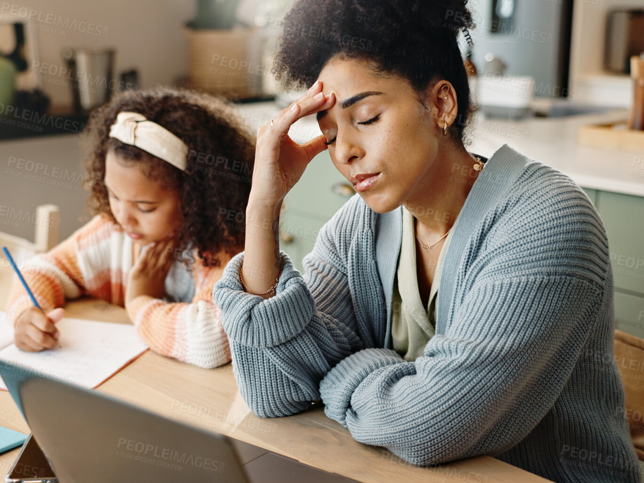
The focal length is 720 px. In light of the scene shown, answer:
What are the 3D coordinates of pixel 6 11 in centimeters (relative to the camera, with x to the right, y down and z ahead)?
(-131, -96, 293)

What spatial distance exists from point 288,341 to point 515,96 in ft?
6.50

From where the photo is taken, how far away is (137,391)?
1075 millimetres

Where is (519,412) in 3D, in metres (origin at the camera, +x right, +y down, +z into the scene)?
(0.24, 0.21, 0.91)

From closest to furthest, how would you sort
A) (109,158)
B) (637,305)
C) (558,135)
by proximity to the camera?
(109,158) < (637,305) < (558,135)

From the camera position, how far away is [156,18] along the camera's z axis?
137 inches

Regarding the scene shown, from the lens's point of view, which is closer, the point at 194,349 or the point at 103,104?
the point at 194,349

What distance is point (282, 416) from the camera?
0.99 meters

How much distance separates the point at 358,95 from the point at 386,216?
0.85 feet

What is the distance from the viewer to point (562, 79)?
3433 millimetres

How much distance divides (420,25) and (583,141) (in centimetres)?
153

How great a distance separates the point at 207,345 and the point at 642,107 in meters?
1.67

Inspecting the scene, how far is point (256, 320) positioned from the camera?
37.5 inches

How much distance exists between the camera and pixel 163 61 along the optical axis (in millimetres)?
3552

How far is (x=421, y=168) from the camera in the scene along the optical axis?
963 millimetres

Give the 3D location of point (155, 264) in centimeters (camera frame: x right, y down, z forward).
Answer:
(-34, 5, 144)

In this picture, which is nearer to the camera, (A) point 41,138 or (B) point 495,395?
(B) point 495,395

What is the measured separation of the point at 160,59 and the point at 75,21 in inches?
18.7

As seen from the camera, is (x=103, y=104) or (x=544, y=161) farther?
(x=103, y=104)

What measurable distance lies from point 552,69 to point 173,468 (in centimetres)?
317

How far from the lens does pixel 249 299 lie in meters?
0.96

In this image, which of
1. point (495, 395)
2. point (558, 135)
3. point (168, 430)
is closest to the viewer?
point (168, 430)

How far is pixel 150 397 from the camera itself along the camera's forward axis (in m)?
1.06
